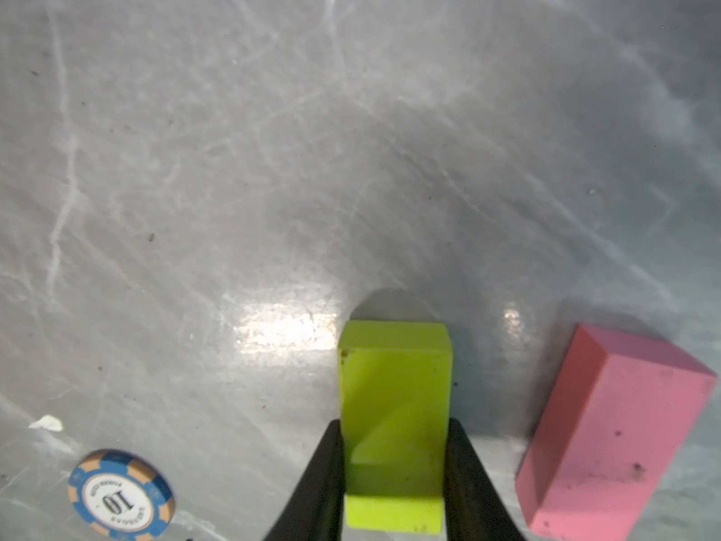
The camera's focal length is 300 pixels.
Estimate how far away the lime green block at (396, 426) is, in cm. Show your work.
Actual size ≈ 2.9 cm
Edges: (341, 424), (447, 429)
Apparent size = √((447 - 341)² + (429 - 424)²) = 106 px
Distance = focal length · actual size / apparent size = 300 · 2.9 / 106 = 8.2 cm
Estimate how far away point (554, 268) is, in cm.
8.4
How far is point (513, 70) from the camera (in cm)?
7.1
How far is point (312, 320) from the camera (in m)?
0.09
